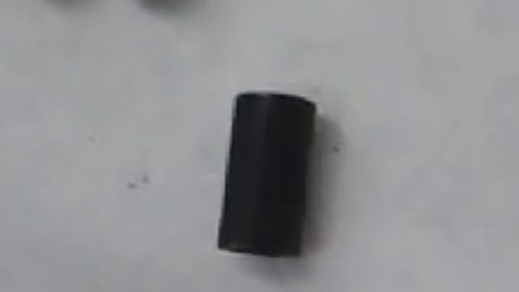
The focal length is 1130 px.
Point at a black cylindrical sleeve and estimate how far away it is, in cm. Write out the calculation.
Position in the image: (272, 171)
Opposite edges: (259, 253), (278, 94)
Size in the image = √((278 − 259)² + (253 − 94)²) = 160 px
True size ≈ 3.4 cm
Distance = focal length × true size / size in the image = 1130 × 3.4 / 160 = 24.0 cm
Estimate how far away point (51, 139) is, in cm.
26.6
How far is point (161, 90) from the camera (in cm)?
26.0
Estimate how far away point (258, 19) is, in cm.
25.6
